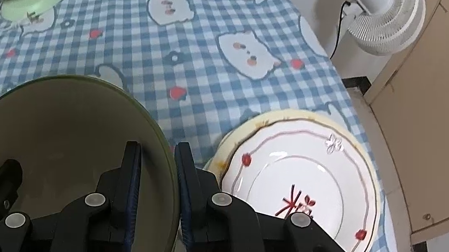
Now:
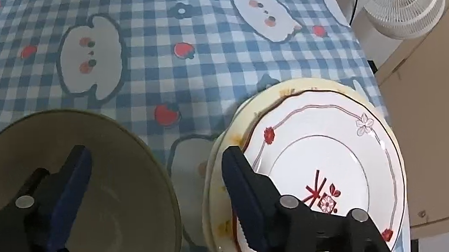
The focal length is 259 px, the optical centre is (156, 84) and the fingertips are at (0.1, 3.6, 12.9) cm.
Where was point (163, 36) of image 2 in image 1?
[159, 82]
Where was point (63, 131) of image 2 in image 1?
[87, 166]
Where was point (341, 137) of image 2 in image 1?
[313, 156]
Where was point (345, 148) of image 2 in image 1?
[317, 165]
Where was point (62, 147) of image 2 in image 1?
[86, 178]
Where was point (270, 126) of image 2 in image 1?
[246, 152]
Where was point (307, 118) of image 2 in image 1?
[280, 143]
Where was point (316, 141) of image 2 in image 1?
[290, 161]
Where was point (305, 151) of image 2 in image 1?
[280, 170]
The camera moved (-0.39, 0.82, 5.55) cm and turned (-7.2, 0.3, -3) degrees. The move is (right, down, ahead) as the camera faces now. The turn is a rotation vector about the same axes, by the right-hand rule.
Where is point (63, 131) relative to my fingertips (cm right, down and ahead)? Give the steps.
Match in image 1: (87, 166)
Lens distortion: small
Without the rotation = (87, 166) rotated by (7.2, -0.3, 3) degrees = (84, 128)
Parallax in x = 84 - 63 = 21 px
Pixels from centre = 84 - 156 = -72 px
Depth = (focal length * move right - pixels from centre * move ahead) / parallax = (259 * (-0.39) - (-72) * 5.55) / 21 = (-101.01 - (-399.6)) / 21 = 298.59 / 21 = 14.2 cm
Right of the camera: about -5.4 cm
Down from the camera: about 2.7 cm
From the fingertips = (right, down, depth) - fingertips = (-5.4, 2.7, 14.2) - (0.1, 3.6, 12.9) = (-5.5, -0.9, 1.3) cm
Would the fingertips close on that exact spot? no
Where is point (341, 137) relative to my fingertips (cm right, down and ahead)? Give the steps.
Match in image 1: (313, 156)
Lens distortion: too large to triangulate
Depth by eye: about 18.7 cm
Right of the camera: about 16.9 cm
Down from the camera: about 4.8 cm
From the fingertips = (right, down, depth) - fingertips = (16.9, 4.8, 18.7) - (0.1, 3.6, 12.9) = (16.8, 1.2, 5.8) cm
Would the fingertips close on that exact spot? no
